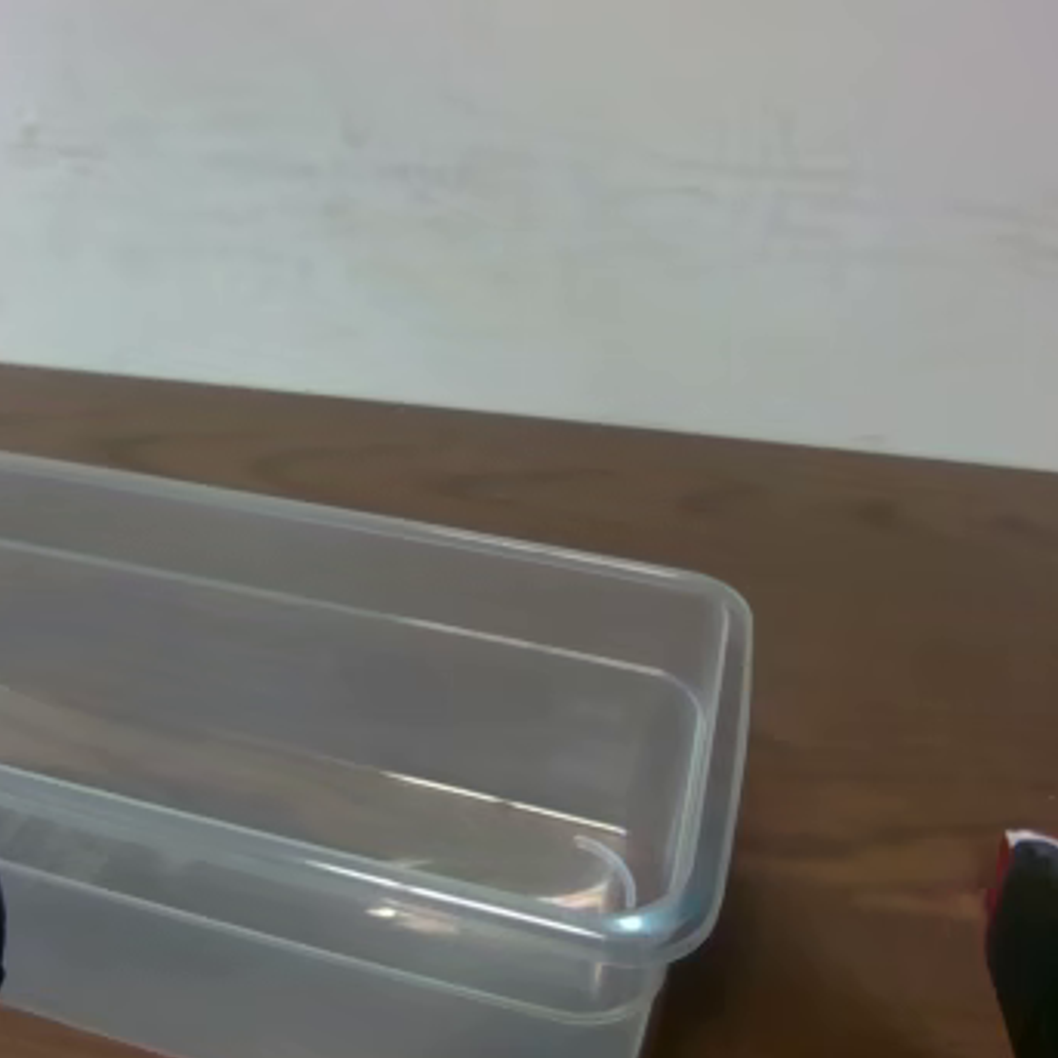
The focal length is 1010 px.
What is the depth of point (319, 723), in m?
0.345
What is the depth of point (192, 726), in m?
0.361
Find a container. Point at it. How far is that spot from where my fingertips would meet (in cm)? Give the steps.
Where the fingertips would meet: pixel (491, 918), depth ≈ 9.5 cm
Container: pixel (334, 741), depth ≈ 34.7 cm
Ahead = object depth - fingertip depth = 34.7 - 9.5 = 25.2 cm
Right of the fingertips ≈ -5.5 cm
Down from the fingertips ≈ 3.1 cm
Total distance = √(ahead² + right² + down²) = √(25.2² + (-5.5)² + 3.1²) = 26.0 cm
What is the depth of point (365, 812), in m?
0.335
